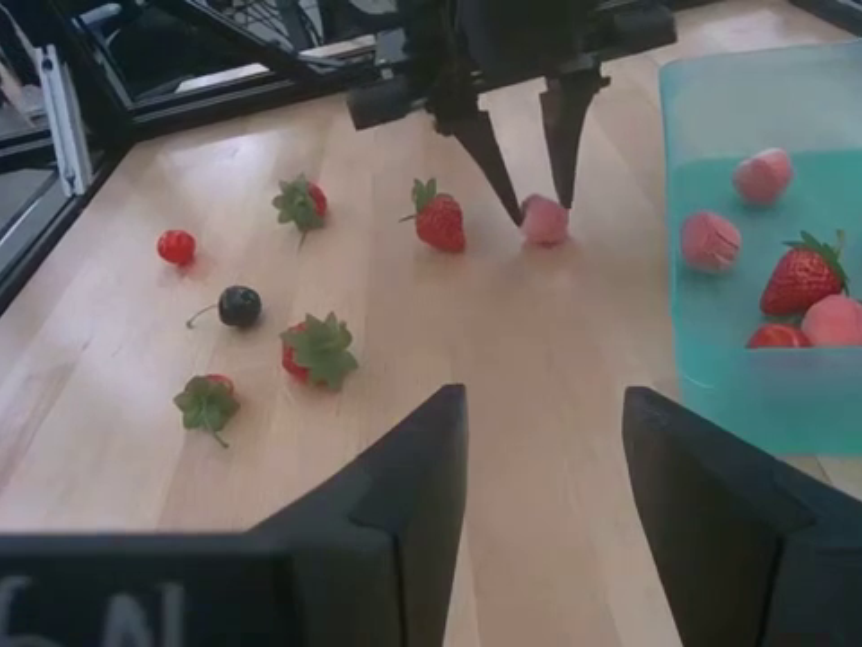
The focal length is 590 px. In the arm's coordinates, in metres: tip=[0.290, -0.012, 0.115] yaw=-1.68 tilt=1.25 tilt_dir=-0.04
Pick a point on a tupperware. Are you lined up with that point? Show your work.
Tupperware: pixel (859, 389)
Spot straight below the gripper: below the picture
Gap right in the picture ~ 0.099 m
Gap up in the picture ~ 0.066 m
Picture right, in the arm's axes = (cos(yaw), sin(yaw)) = (cos(-1.68), sin(-1.68)) = (-0.109, -0.994)
Picture up, in the arm's axes = (-sin(yaw), cos(yaw)) = (0.994, -0.109)
Move = gap right * picture right + gap up * picture up = 0.099 * (-0.109, -0.994) + 0.066 * (0.994, -0.109) = (0.055, -0.106) m
Target = tip + move = (0.290, -0.012) + (0.055, -0.106) = (0.345, -0.118) m
Distance to move = sqrt(0.055**2 + (-0.106)**2) = 0.119 m
Lined up (within 0.02 m)? 0.119 >= 0.02, so no
